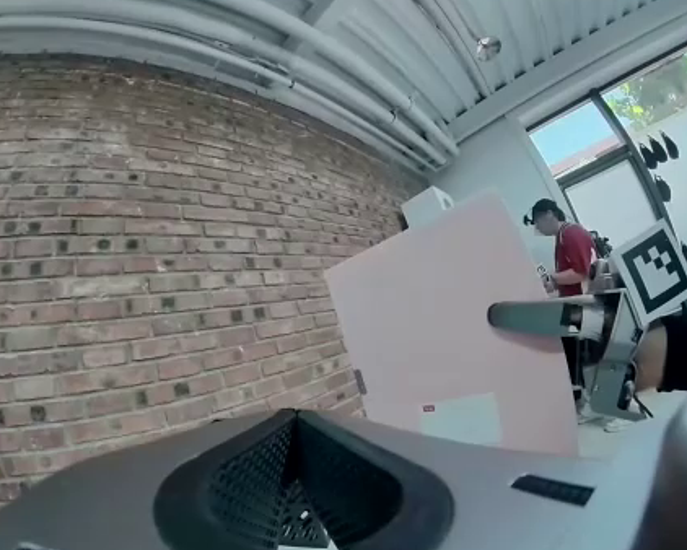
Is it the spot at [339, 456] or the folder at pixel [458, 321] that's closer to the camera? the spot at [339, 456]
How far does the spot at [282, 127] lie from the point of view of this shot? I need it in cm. 123.0 cm
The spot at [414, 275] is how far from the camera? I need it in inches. 11.2 in
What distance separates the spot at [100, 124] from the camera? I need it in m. 0.526 m
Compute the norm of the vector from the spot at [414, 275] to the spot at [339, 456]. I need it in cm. 23.5 cm
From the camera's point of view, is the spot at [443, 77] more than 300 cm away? no
